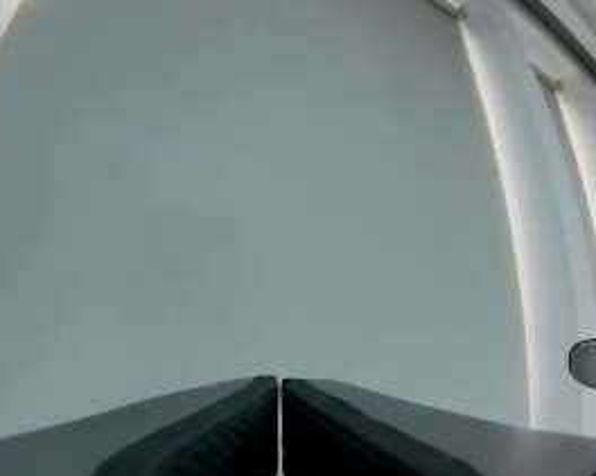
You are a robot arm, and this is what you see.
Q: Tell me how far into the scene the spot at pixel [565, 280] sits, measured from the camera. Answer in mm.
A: Somewhere near 943 mm.
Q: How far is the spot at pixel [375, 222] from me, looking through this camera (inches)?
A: The depth is 29.6 in.
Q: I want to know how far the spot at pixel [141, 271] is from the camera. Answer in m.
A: It's about 0.496 m away.
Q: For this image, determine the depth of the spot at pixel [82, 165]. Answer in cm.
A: The camera is 48.2 cm from the spot at pixel [82, 165].
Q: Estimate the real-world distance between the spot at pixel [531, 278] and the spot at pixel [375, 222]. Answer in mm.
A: Roughly 681 mm.
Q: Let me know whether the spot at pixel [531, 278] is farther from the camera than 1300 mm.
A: no
